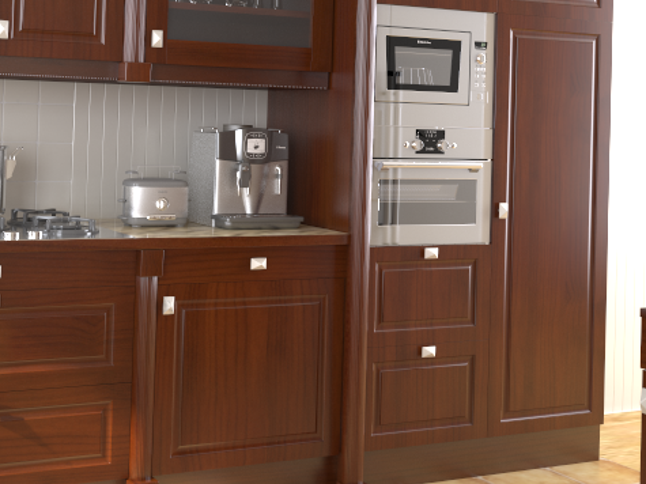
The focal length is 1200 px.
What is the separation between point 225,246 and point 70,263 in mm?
453

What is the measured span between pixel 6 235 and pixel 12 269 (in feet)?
0.31

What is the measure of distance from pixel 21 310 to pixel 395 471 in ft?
4.43

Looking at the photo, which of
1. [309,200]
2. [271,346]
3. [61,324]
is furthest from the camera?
[309,200]

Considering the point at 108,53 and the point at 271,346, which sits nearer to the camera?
the point at 108,53

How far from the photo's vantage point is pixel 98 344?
3386 millimetres

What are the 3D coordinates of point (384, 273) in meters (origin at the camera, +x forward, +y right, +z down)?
(3.83, 0.19, 0.10)

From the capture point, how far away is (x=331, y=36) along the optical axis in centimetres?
378

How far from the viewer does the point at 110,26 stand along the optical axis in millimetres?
3421

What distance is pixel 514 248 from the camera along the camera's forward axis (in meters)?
4.07

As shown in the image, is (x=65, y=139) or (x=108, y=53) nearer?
(x=108, y=53)

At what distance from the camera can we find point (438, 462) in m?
4.03

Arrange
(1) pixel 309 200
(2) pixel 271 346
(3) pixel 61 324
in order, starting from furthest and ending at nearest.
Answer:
(1) pixel 309 200, (2) pixel 271 346, (3) pixel 61 324

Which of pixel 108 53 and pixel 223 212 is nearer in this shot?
pixel 108 53

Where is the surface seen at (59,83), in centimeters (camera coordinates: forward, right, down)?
(383, -85, -51)

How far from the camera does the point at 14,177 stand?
3796 mm

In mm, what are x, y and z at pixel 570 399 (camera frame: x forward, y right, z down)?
(4248, 842, 528)

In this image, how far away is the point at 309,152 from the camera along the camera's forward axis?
395cm

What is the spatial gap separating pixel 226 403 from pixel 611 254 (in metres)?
2.11

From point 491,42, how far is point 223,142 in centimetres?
96

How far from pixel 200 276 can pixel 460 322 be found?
3.11 feet

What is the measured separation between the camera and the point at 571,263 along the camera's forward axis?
13.8 feet

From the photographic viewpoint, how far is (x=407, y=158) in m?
3.86
